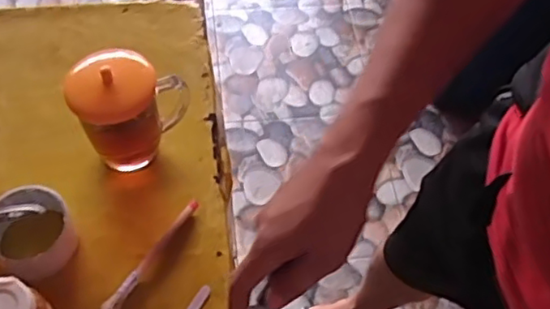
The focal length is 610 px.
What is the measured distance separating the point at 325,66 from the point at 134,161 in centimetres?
109.1

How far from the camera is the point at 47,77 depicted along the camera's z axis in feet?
2.398

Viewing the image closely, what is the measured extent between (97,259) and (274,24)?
1265mm

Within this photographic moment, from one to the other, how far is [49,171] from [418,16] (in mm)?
447

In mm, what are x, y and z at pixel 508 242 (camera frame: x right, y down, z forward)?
(207, 78, 547)

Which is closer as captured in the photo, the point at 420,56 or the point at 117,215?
the point at 420,56

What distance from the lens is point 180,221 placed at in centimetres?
62.6

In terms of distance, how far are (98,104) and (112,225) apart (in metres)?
0.134

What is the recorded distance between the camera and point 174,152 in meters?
0.679

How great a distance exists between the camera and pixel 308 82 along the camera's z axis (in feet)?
5.394

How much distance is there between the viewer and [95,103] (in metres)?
0.572

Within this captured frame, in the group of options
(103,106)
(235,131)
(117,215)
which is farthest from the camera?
(235,131)

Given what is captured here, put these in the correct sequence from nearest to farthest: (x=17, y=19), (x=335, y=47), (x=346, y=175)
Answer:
(x=346, y=175)
(x=17, y=19)
(x=335, y=47)

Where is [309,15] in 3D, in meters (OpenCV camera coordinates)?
(0.099, -0.406, 1.783)

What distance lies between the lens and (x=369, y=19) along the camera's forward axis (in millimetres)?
1755

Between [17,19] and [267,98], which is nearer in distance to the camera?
[17,19]

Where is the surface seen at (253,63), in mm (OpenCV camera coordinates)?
(-60, -249, 1671)

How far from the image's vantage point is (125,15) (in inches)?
30.42

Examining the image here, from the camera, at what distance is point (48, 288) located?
1.954ft

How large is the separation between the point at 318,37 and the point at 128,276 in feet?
4.130

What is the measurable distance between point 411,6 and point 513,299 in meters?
0.299

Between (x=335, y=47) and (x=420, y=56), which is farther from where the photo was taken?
(x=335, y=47)

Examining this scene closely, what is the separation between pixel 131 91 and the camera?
0.573 metres
